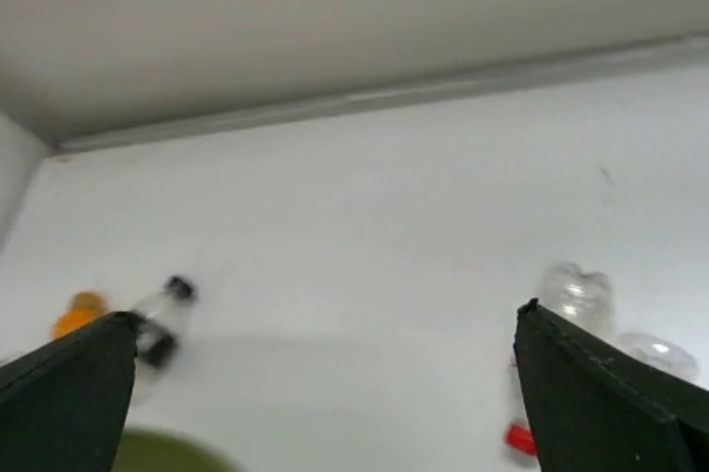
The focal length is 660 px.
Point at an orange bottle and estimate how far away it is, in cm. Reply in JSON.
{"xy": [88, 305], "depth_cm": 77.9}
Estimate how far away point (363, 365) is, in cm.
63.3
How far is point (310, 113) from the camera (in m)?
0.84
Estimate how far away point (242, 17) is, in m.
0.76
